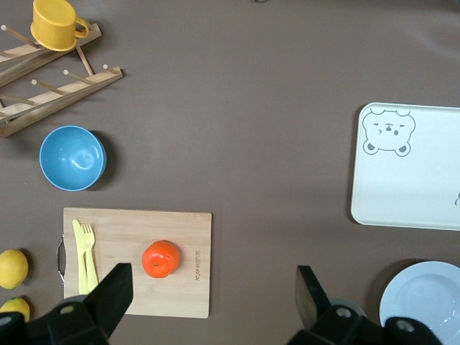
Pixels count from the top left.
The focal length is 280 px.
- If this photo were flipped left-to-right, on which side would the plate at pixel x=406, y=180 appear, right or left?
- left
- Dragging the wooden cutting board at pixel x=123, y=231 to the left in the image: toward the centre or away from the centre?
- away from the centre
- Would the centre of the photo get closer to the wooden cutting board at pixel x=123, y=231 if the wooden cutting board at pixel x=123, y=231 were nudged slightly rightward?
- yes
